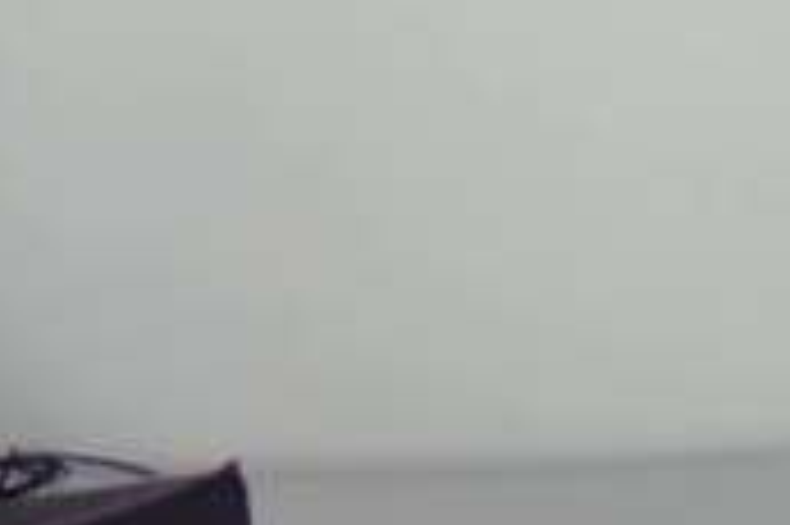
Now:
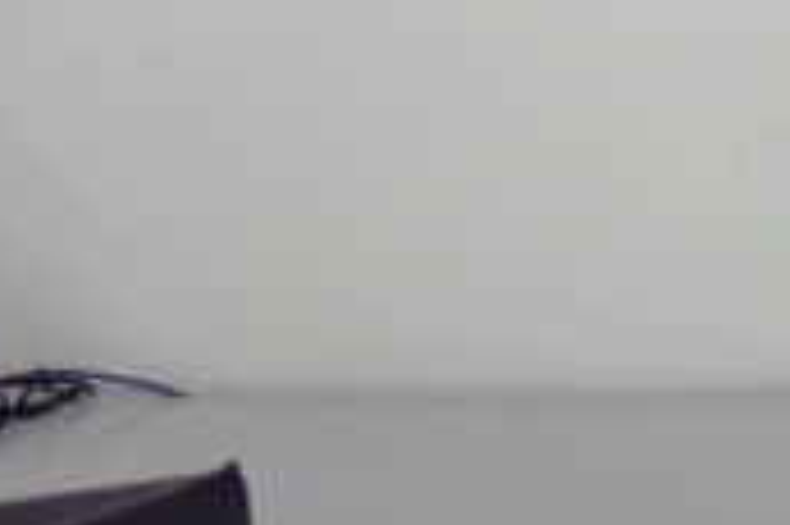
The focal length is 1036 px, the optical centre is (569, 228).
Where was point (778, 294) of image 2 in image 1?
[741, 357]
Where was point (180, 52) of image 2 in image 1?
[143, 133]
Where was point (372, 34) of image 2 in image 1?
[332, 113]
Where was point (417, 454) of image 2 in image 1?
out of view
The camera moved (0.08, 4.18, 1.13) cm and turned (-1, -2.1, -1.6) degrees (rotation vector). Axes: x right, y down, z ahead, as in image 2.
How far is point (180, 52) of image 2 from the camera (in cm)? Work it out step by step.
Same point in image 1: (143, 133)
Lens distortion: too large to triangulate
Estimated depth ~ 77.5 cm
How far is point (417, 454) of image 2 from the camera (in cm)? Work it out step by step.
Same point in image 1: out of view, so can't triangulate
Estimated depth ~ 68.8 cm
